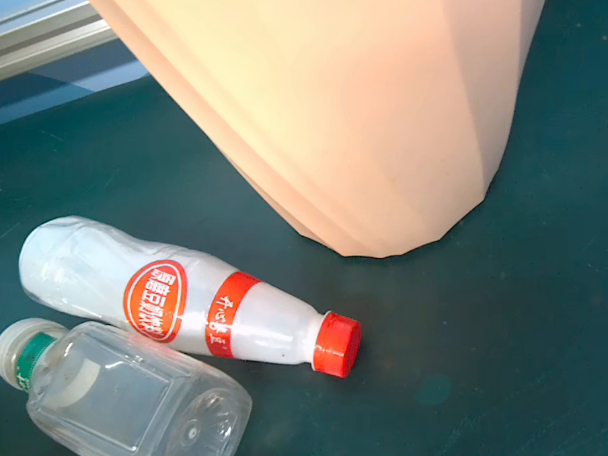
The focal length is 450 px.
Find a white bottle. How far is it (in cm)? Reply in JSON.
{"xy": [165, 290], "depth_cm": 24.2}
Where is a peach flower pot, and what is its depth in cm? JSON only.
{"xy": [335, 48], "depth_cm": 13.8}
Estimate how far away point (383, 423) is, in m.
0.238
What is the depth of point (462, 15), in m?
0.142
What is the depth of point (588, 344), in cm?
23.1
